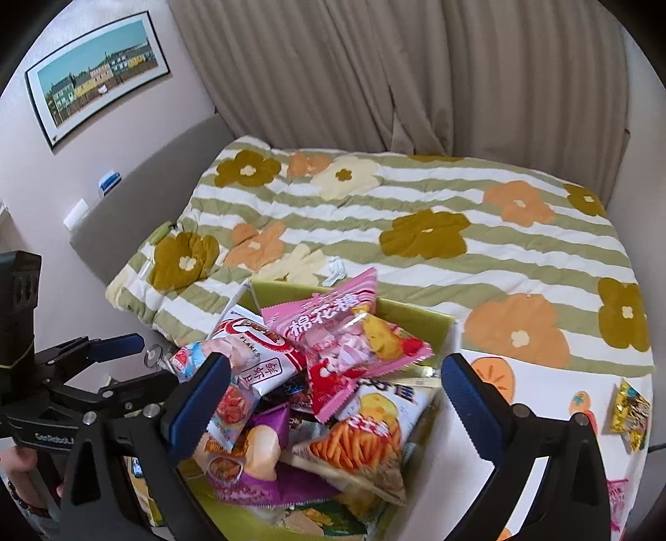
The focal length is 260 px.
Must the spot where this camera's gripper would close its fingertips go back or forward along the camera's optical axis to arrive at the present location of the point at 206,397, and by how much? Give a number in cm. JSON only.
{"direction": "back", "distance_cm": 4.7}

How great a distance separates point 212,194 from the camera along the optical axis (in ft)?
3.095

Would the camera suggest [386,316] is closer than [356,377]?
No

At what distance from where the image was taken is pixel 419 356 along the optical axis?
0.198 m

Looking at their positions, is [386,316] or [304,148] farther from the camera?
[304,148]

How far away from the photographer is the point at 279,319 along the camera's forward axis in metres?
0.228

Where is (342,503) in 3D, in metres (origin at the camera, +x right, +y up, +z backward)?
(0.008, -0.210, -0.178)

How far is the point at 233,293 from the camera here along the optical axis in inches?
28.88

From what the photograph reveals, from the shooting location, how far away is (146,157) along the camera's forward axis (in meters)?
0.858

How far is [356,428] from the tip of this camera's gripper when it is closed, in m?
0.081

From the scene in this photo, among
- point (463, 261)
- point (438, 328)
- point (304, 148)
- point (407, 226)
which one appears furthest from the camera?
point (304, 148)

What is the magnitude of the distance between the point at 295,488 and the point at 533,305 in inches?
25.09

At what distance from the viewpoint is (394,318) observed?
0.259m

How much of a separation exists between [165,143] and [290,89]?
2.263 ft

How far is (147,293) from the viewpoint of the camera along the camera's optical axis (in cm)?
71.0

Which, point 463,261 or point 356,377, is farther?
point 463,261

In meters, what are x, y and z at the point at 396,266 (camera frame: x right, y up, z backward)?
(0.164, 0.049, -0.664)

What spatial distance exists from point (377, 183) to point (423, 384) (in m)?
0.862

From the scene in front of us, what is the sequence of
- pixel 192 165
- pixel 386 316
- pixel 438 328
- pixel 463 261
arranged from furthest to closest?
pixel 192 165, pixel 463 261, pixel 386 316, pixel 438 328

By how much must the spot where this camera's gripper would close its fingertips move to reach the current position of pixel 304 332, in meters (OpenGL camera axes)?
(-0.024, -0.001, -0.068)

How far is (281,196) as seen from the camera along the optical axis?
0.981 meters

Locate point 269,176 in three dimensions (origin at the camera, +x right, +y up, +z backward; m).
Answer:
(-0.280, 0.472, -1.027)

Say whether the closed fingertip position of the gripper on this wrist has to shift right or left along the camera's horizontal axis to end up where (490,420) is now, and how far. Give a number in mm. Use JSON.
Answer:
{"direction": "right", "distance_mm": 49}

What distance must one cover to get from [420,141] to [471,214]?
20.73 inches

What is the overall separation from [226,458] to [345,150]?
4.701ft

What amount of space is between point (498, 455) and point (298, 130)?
1512 millimetres

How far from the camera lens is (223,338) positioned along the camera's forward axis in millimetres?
210
